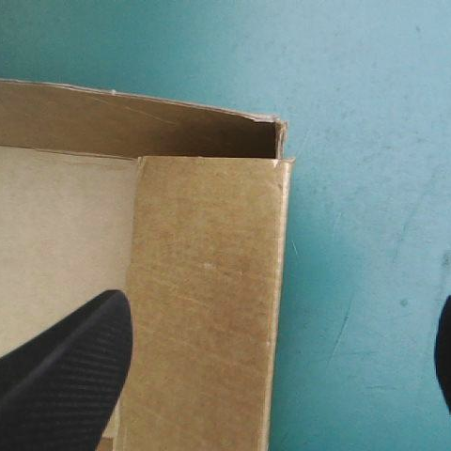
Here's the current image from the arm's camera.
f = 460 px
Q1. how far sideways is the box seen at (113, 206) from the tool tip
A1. Maybe 0.109 meters left.

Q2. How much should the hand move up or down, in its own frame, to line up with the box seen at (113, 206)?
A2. Move the gripper 0.034 meters down.

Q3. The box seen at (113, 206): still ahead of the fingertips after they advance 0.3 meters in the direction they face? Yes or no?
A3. No.

